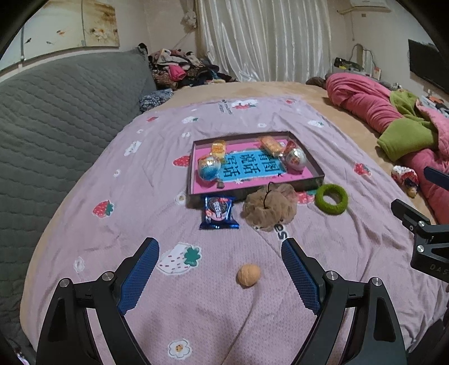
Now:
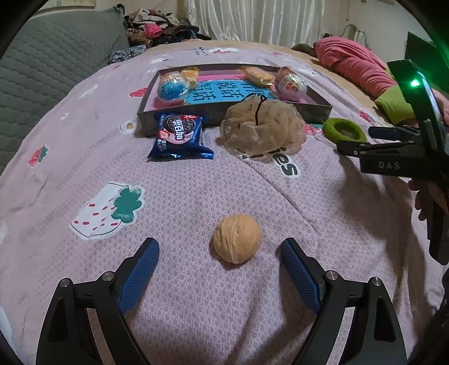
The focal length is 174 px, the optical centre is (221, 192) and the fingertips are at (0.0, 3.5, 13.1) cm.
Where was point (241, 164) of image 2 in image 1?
[254, 233]
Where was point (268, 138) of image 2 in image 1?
[269, 218]
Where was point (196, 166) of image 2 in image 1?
[229, 235]
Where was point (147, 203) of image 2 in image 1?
[203, 256]
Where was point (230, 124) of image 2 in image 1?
[249, 206]
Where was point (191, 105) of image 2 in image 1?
[224, 190]
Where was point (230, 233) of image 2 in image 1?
[245, 272]
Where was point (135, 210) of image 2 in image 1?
[197, 260]
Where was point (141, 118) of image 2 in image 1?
[191, 196]
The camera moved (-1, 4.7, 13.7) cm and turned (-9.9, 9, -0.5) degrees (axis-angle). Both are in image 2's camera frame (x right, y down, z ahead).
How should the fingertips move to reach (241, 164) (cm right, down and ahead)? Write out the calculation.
Match in image 1: (254, 233)
Lens distortion: small
Without the rotation = (254, 233) rotated by (9.9, -9, 0.5) degrees = (226, 202)
Shift in y = 202 - 164 = 38 px
Pixels from centre = 202 - 192 = 10 px
Depth = (focal length * move down - pixels from centre * move ahead) / shift = (174 * 4.7 - 10 * 13.7) / 38 = (817.8 - 137) / 38 = 680.8 / 38 = 17.9 cm
Right of the camera = (x - centre x) * depth / focal length = (241 - 221) * 17.9 / 174 = 2.1 cm
Down from the camera = (y - centre y) * depth / focal length = (164 - 192) * 17.9 / 174 = -2.9 cm
From the fingertips = (right, down, depth) - fingertips = (2.1, -2.9, 17.9) - (0.0, 3.5, 13.1) = (2.1, -6.4, 4.8) cm
Between the fingers? no
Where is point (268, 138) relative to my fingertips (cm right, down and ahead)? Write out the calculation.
Match in image 1: (269, 218)
Lens distortion: too large to triangulate
Depth by eye ≈ 16.1 cm
Right of the camera ≈ 4.6 cm
Down from the camera ≈ -5.3 cm
From the fingertips = (right, down, depth) - fingertips = (4.6, -5.3, 16.1) - (0.0, 3.5, 13.1) = (4.6, -8.8, 3.0) cm
Between the fingers? no
